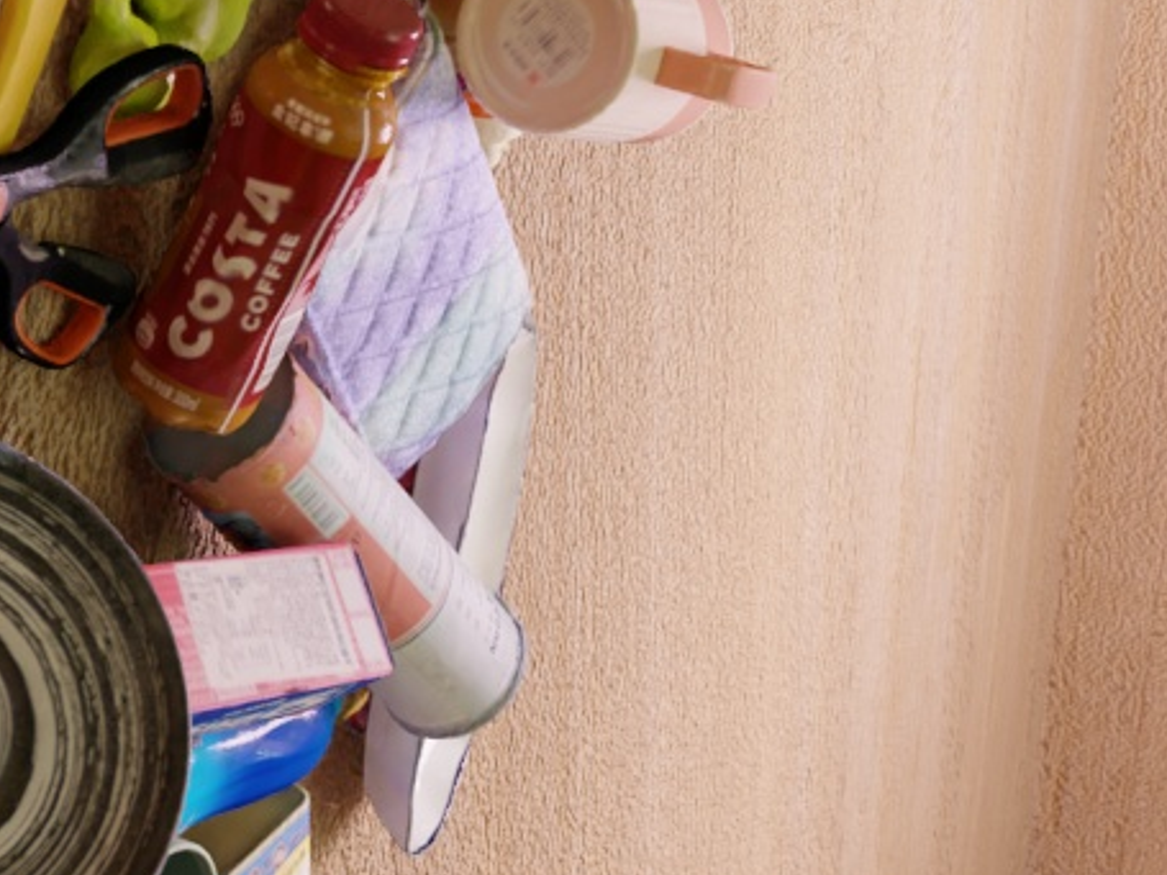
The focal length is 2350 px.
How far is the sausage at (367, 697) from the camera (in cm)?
113.4
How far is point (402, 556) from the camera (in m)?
0.936
